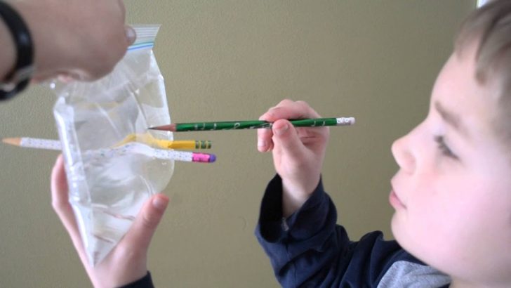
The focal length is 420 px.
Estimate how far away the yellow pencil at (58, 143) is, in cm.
42.4
